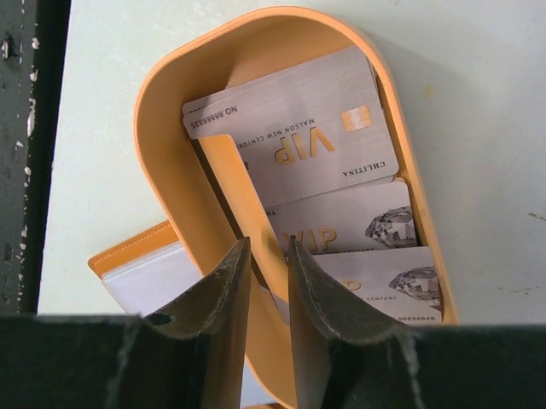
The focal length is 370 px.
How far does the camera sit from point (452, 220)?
168 mm

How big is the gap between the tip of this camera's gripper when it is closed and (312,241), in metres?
0.03

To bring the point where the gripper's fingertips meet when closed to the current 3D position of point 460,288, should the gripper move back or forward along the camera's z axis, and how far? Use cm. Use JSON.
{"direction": "forward", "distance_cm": 3.3}

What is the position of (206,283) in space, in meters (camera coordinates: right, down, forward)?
(-0.018, 0.021, 0.097)

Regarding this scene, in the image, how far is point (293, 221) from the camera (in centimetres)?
16.3

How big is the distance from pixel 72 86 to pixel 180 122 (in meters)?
0.08

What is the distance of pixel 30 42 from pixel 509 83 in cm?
22.3

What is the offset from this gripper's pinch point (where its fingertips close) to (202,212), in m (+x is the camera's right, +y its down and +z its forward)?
(-0.031, -0.013, 0.025)

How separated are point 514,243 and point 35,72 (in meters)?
0.25

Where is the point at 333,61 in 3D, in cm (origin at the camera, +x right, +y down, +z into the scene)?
(2.3, -5.4, 13.8)

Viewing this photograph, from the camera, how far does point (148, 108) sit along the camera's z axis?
0.475 ft

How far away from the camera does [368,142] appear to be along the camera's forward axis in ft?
0.48

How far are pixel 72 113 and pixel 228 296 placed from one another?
0.17 meters

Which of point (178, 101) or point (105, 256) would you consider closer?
point (178, 101)

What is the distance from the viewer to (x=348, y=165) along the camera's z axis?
0.15 meters

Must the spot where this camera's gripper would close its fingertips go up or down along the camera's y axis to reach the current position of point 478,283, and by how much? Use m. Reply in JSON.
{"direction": "down", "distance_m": 0.021}

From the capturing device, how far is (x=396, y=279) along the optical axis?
16.8 cm

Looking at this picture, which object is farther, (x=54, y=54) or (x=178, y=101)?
(x=54, y=54)

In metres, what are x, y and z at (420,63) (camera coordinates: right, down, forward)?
(0.058, -0.056, 0.144)

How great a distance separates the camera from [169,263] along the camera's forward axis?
22.3cm

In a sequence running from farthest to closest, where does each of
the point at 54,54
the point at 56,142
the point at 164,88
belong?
1. the point at 56,142
2. the point at 54,54
3. the point at 164,88

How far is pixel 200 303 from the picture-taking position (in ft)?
0.27

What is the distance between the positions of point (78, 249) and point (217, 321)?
0.710ft

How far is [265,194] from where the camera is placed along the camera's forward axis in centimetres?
16.1

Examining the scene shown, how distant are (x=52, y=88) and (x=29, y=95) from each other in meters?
0.01

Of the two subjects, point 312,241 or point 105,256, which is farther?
point 105,256

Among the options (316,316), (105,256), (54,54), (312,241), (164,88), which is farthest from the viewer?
(105,256)
